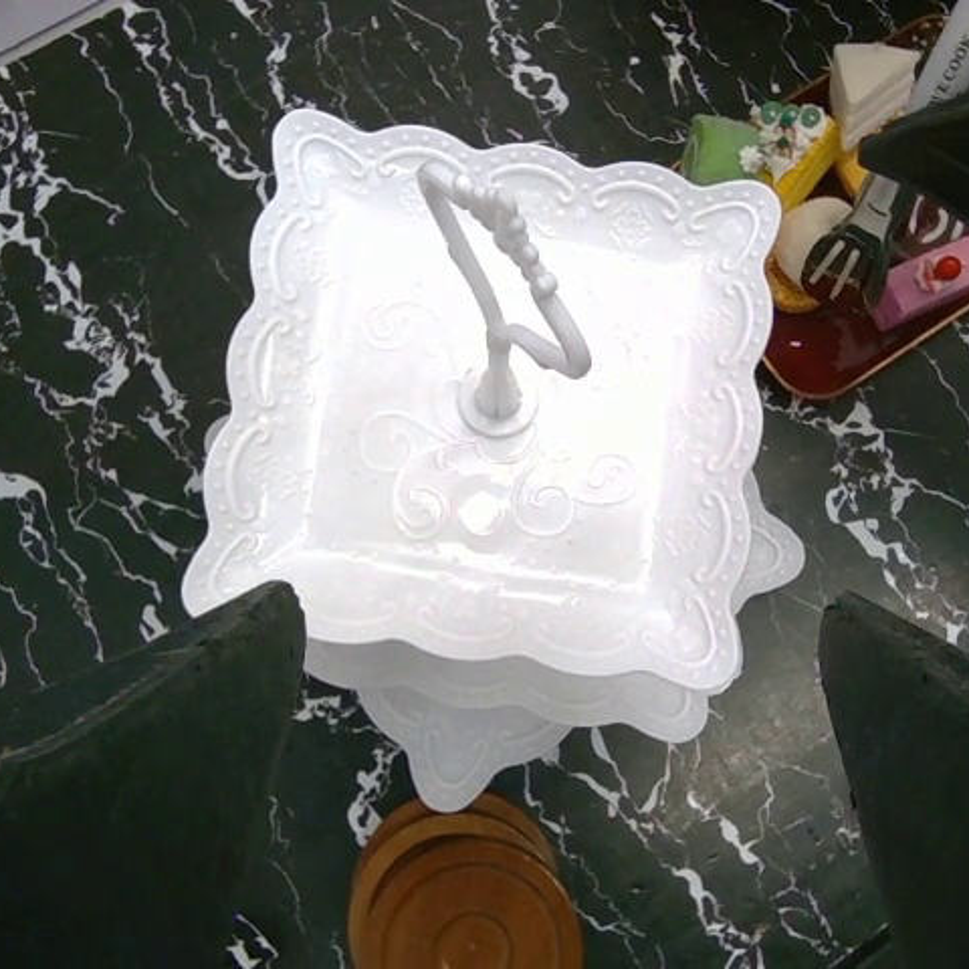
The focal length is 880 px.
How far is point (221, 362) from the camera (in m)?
0.503
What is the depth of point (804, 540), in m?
0.507
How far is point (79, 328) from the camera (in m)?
0.501
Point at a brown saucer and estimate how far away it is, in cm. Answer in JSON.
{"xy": [471, 907], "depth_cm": 43.5}
